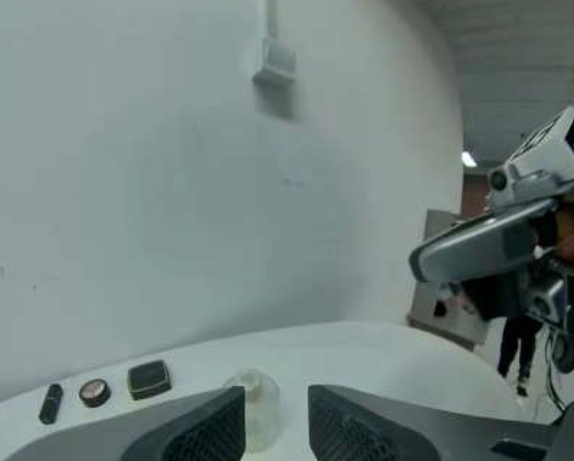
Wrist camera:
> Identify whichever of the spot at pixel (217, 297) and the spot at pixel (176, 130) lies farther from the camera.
spot at pixel (217, 297)
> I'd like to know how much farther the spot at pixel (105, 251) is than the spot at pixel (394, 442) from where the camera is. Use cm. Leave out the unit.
25.2
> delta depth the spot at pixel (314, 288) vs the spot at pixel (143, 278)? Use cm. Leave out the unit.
26.9
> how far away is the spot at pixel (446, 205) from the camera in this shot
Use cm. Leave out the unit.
139.0
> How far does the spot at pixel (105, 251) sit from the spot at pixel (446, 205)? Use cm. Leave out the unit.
180.5
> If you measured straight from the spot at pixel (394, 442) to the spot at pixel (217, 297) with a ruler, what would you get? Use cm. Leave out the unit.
42.8
